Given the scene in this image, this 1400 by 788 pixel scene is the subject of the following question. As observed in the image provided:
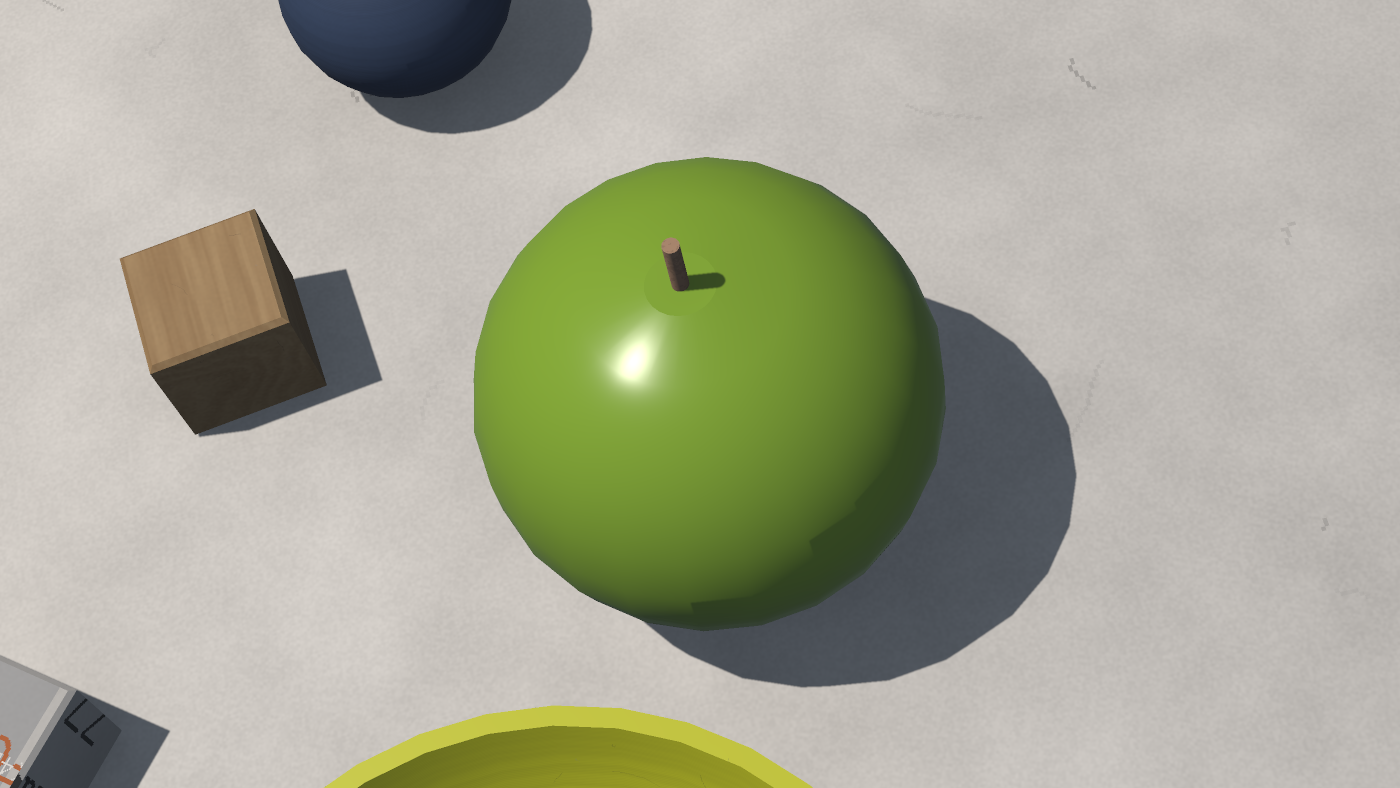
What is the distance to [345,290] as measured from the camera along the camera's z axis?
0.38 m

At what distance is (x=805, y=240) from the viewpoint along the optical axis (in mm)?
303

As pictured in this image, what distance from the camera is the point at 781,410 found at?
0.962 ft

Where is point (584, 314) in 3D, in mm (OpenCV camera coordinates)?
(-16, -11, 300)

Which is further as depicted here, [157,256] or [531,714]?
[157,256]

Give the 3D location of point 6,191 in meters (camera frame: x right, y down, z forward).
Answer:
(-0.130, -0.038, 0.403)

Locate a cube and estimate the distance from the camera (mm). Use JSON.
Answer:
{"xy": [222, 322], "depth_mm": 354}

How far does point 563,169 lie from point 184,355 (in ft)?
0.26

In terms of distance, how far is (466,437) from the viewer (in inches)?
14.41

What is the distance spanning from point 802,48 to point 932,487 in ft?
0.30

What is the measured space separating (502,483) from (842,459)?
0.05m

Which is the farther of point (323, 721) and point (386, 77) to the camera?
point (386, 77)

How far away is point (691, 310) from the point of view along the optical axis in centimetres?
29.6

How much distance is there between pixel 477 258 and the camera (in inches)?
15.06

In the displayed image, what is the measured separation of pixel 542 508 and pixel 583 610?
47 mm

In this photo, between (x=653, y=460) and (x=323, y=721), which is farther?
(x=323, y=721)

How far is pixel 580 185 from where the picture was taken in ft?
1.27

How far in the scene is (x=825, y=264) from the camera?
0.30 metres
